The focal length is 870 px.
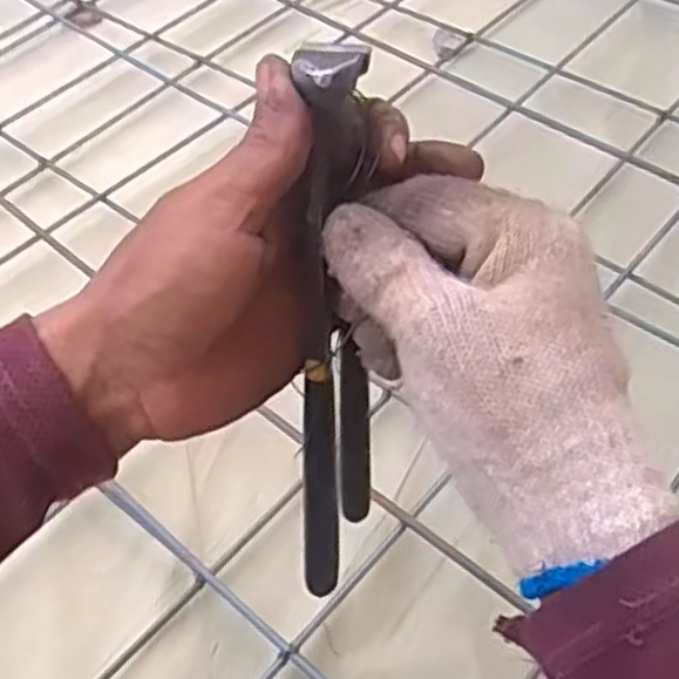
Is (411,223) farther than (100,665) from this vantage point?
No

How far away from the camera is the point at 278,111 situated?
0.871 feet

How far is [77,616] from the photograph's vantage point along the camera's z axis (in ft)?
2.33

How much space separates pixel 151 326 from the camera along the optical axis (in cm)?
26.2

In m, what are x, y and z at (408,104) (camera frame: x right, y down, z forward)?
(0.091, -0.309, 1.145)

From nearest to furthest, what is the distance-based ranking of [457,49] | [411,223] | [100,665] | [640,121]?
[411,223] < [100,665] < [640,121] < [457,49]

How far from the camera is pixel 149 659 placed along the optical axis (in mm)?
686

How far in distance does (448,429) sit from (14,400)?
0.13 meters

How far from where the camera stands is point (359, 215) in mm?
287

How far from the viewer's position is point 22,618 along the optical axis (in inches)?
27.80

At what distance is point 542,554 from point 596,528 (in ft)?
0.06

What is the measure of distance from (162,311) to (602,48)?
1.09 meters

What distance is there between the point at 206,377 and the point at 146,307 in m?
0.04

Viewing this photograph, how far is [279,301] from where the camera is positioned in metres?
0.31

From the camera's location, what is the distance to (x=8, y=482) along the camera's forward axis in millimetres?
270

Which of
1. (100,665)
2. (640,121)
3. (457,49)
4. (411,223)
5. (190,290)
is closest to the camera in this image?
(190,290)

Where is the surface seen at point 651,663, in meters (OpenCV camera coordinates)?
(0.084, 0.087, 0.236)

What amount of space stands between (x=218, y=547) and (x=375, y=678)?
17.2 cm

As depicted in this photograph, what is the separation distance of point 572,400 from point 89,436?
0.15 metres

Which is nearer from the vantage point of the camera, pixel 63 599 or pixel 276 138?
pixel 276 138

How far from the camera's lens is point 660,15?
3.944ft

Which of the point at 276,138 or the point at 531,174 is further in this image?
the point at 531,174

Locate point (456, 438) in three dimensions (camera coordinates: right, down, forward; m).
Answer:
(0.035, 0.029, 0.259)
